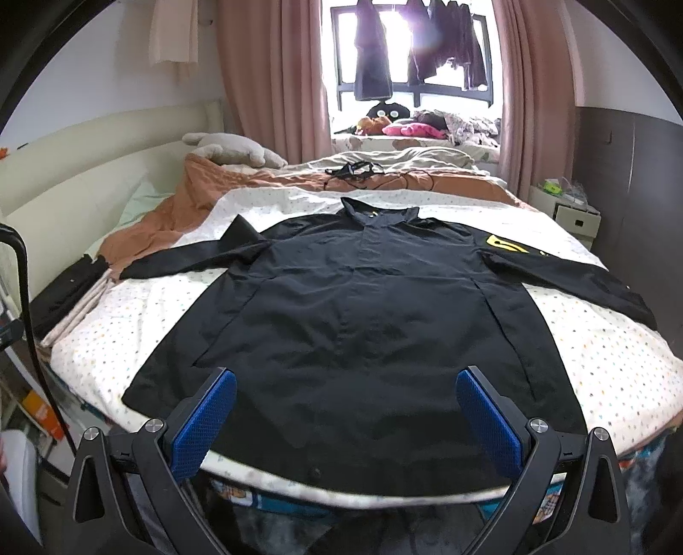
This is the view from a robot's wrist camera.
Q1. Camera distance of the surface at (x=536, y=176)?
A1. I'd say 128.8 cm.

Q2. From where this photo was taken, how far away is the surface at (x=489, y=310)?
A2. Close to 35.3 cm.

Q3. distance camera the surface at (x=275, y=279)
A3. Roughly 46.5 cm from the viewpoint.

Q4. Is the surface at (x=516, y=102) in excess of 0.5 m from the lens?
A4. yes

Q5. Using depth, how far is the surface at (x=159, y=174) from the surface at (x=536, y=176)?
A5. They're about 227.9 cm apart.

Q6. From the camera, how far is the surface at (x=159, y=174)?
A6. About 104.1 cm.

